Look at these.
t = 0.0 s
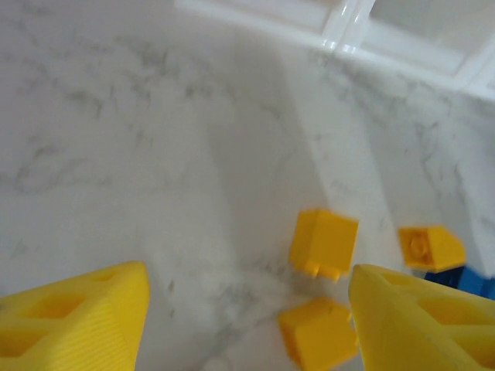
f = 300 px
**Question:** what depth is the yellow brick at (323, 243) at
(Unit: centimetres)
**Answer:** Somewhere near 19.9 cm.

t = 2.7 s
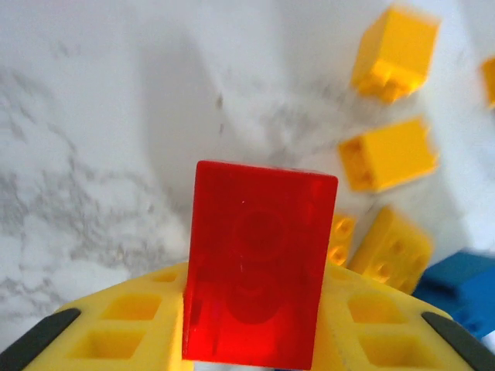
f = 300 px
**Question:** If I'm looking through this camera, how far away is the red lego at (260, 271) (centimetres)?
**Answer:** I'd say 7.0 cm.

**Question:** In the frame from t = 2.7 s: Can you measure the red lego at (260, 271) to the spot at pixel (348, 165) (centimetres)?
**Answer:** Estimated: 13.3 cm.

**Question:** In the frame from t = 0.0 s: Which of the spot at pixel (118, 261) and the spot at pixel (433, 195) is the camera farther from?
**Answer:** The farther one is the spot at pixel (433, 195).

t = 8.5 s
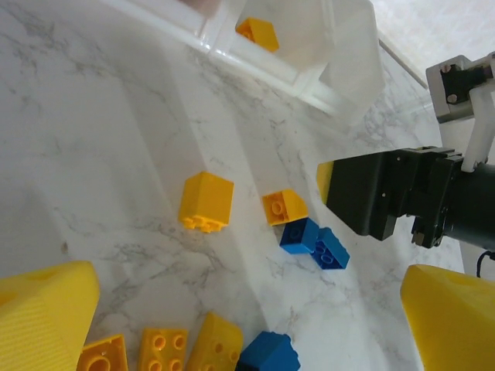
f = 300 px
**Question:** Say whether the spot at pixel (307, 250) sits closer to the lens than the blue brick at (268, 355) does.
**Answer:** No

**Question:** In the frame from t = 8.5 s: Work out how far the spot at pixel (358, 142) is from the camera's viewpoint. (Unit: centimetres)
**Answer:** About 48.0 cm.

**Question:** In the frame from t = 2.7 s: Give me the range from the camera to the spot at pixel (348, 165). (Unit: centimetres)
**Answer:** Approximately 18.5 cm.

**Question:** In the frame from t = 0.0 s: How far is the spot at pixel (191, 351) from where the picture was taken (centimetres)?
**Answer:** I'd estimate 19.8 cm.

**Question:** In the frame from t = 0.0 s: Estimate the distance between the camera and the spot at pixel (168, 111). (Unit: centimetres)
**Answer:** I'd estimate 21.7 cm.

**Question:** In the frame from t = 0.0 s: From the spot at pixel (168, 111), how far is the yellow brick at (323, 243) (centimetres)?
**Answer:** It's about 14.2 cm.

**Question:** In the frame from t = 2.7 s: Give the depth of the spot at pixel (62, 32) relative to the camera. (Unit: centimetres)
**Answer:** 17.1 cm or so.

